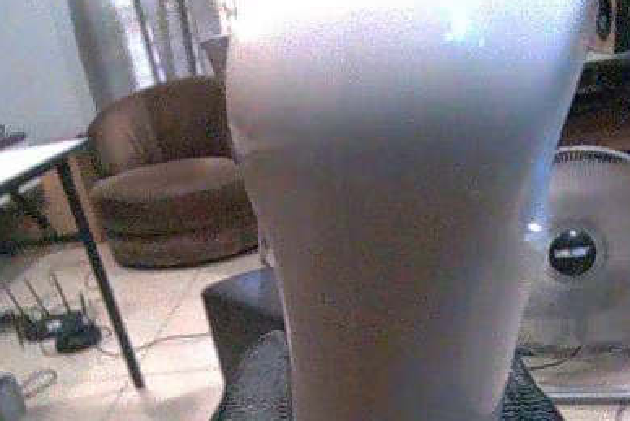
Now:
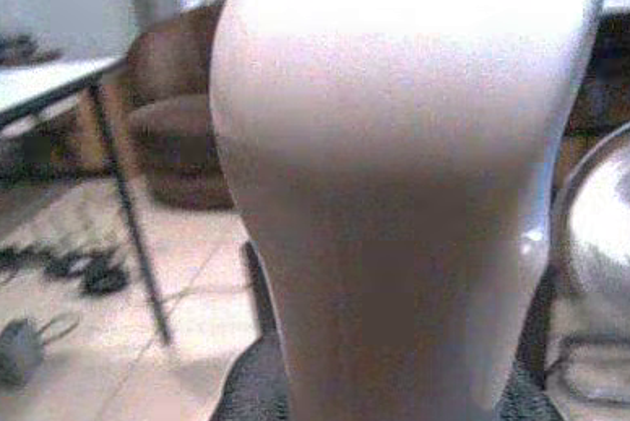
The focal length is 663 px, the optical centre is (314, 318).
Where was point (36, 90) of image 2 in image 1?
[17, 168]
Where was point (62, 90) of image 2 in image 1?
[40, 167]
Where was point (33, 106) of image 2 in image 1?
[14, 183]
